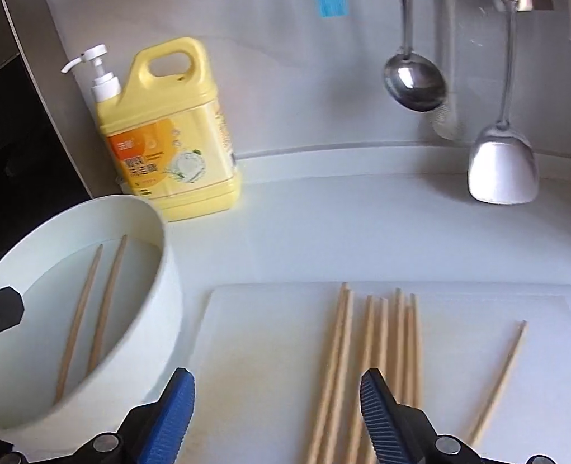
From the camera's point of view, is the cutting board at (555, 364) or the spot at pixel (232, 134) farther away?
The spot at pixel (232, 134)
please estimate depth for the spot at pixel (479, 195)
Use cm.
~36.1 centimeters
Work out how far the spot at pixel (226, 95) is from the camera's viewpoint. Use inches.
~16.1 inches
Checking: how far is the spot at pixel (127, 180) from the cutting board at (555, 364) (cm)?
~47.8 centimeters
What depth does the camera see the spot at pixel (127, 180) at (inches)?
~15.3 inches
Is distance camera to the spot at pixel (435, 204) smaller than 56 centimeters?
Yes
